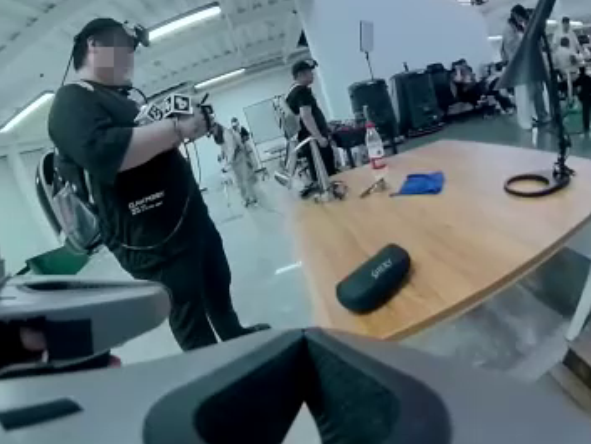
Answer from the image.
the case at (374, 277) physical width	3 inches
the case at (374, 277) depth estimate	16 inches
